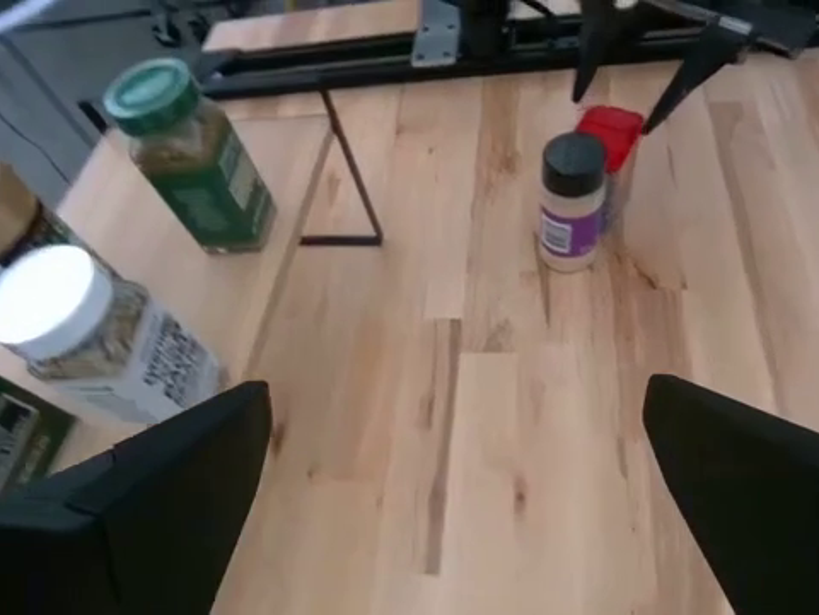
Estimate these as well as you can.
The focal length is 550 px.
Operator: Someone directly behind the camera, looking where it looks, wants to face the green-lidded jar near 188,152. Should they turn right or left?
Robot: Left.
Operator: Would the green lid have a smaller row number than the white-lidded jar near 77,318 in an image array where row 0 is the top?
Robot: Yes.
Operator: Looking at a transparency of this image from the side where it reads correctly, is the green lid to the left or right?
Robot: Left.
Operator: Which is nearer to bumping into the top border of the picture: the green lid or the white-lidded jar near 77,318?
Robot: The green lid.
